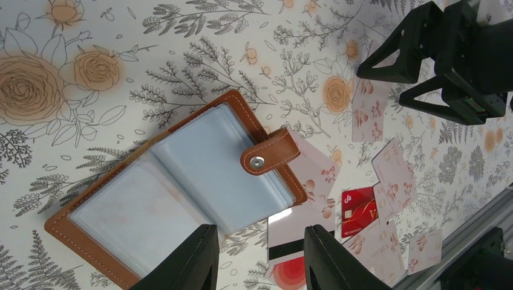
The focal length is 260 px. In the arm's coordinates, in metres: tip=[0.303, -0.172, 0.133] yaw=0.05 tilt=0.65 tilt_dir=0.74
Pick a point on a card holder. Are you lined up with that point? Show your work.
Card holder: pixel (189, 182)
Where the gripper would land if lowered vertically: (185, 186)
Error right in the image ≈ 0.003 m
Error up in the image ≈ 0.003 m
Image right, in the arm's axes = (cos(yaw), sin(yaw)) = (cos(0.05), sin(0.05)) = (0.999, 0.050)
Image up, in the arm's axes = (-sin(yaw), cos(yaw)) = (-0.050, 0.999)
Move = error right × image right + error up × image up = 0.003 × (0.999, 0.050) + 0.003 × (-0.050, 0.999) = (0.003, 0.003) m
Goal = tip + move = (0.303, -0.172) + (0.003, 0.003) = (0.306, -0.169) m
Distance to move = √(0.003² + 0.003²) = 0.004 m
Lined up (within 0.02 m)? 0.004 < 0.02, so yes
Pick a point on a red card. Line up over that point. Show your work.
Red card: pixel (359, 202)
Where the gripper would land if lowered vertically: (185, 186)
Error right in the image ≈ 0.205 m
Error up in the image ≈ -0.044 m
Image right, in the arm's axes = (cos(yaw), sin(yaw)) = (cos(0.05), sin(0.05)) = (0.999, 0.050)
Image up, in the arm's axes = (-sin(yaw), cos(yaw)) = (-0.050, 0.999)
Move = error right × image right + error up × image up = 0.205 × (0.999, 0.050) + (-0.044) × (-0.050, 0.999) = (0.207, -0.034) m
Goal = tip + move = (0.303, -0.172) + (0.207, -0.034) = (0.510, -0.206) m
Distance to move = √(0.207² + (-0.034)²) = 0.210 m
Lined up already (within 0.02 m)? 0.210 ≥ 0.02, so no
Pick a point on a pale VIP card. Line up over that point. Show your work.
Pale VIP card: pixel (424, 256)
Where the gripper would land if lowered vertically: (185, 186)
Error right in the image ≈ 0.351 m
Error up in the image ≈ -0.147 m
Image right, in the arm's axes = (cos(yaw), sin(yaw)) = (cos(0.05), sin(0.05)) = (0.999, 0.050)
Image up, in the arm's axes = (-sin(yaw), cos(yaw)) = (-0.050, 0.999)
Move = error right × image right + error up × image up = 0.351 × (0.999, 0.050) + (-0.147) × (-0.050, 0.999) = (0.358, -0.129) m
Goal = tip + move = (0.303, -0.172) + (0.358, -0.129) = (0.661, -0.301) m
Distance to move = √(0.358² + (-0.129)²) = 0.381 m
Lined up already (within 0.02 m)? 0.381 ≥ 0.02, so no
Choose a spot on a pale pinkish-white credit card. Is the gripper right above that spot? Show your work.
Pale pinkish-white credit card: pixel (396, 176)
Where the gripper would land if lowered vertically: (185, 186)
Error right in the image ≈ 0.273 m
Error up in the image ≈ -0.020 m (measured parallel to the ground, though from here the point appears above the landing spot)
Image right, in the arm's axes = (cos(yaw), sin(yaw)) = (cos(0.05), sin(0.05)) = (0.999, 0.050)
Image up, in the arm's axes = (-sin(yaw), cos(yaw)) = (-0.050, 0.999)
Move = error right × image right + error up × image up = 0.273 × (0.999, 0.050) + (-0.020) × (-0.050, 0.999) = (0.274, -0.006) m
Goal = tip + move = (0.303, -0.172) + (0.274, -0.006) = (0.577, -0.178) m
Distance to move = √(0.274² + (-0.006)²) = 0.274 m
Lined up (within 0.02 m)? 0.274 ≥ 0.02, so no
